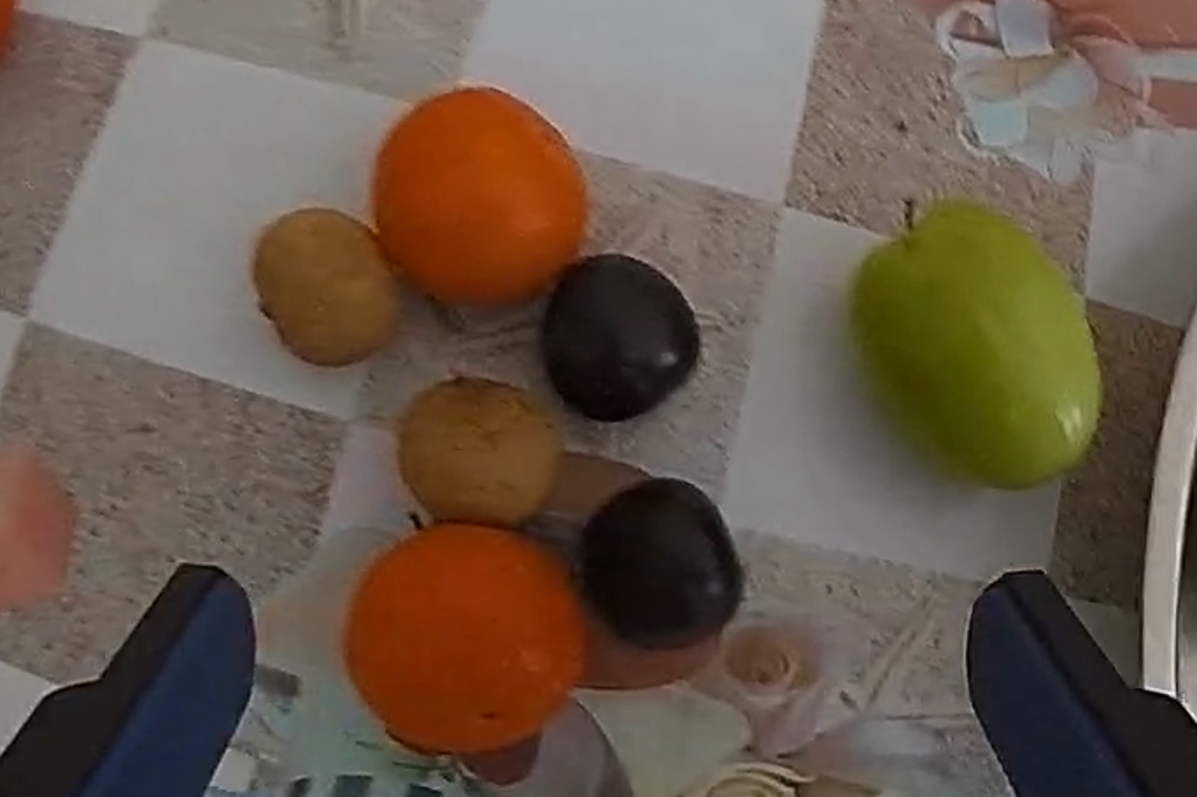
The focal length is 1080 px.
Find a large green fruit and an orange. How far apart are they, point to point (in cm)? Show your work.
Large green fruit: pixel (977, 349), depth ≈ 16.2 cm
Orange: pixel (479, 198), depth ≈ 16.5 cm
Gap across the image ≈ 8.1 cm
Depth gap = 16.5 − 16.2 = 0.3 cm
Total distance = √(gap across the image² + depth gap²) = √(8.1² + 0.3²) = 8.1 cm
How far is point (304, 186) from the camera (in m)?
0.193
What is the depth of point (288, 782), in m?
0.160
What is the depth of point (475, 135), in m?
0.166
